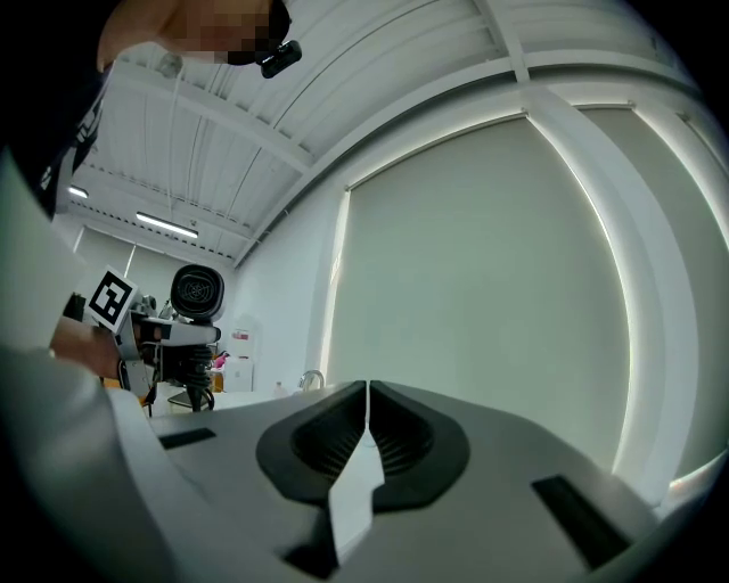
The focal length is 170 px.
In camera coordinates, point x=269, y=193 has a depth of 1.98 meters.
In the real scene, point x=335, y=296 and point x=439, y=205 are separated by 0.94 meters, point to point.
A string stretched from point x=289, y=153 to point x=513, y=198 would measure 1.85 meters.
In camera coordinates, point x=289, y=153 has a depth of 1.32 meters.
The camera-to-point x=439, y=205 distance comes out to 0.93 meters.
